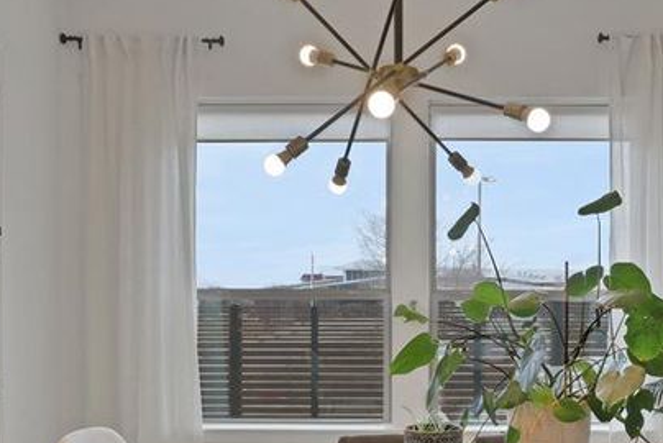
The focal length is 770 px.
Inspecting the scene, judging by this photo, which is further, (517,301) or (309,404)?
(309,404)

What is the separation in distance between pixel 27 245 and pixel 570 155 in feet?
8.92

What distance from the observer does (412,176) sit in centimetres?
408

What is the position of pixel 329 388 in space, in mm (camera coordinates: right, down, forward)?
(-8, 900, 4127)

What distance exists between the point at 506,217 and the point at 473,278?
1.20ft

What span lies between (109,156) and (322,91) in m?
1.13

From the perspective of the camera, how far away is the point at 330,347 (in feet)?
13.7

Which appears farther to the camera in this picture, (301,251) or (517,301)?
(301,251)

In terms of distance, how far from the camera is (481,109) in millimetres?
4082

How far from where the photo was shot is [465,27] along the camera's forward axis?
4.09 m

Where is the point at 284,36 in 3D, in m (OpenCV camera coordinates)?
(-0.22, -0.93, 4.21)

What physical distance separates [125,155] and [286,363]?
4.38 ft

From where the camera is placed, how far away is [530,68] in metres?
4.02

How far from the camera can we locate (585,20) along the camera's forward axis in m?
4.01

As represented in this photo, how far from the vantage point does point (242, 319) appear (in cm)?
427

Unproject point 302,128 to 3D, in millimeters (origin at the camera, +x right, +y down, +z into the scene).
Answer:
(-135, -481, 4297)

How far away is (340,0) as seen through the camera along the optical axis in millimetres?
4182

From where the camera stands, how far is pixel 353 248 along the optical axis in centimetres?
417

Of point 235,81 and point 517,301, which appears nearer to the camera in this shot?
point 517,301

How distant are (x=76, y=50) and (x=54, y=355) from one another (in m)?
1.56

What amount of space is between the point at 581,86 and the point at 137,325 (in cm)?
256
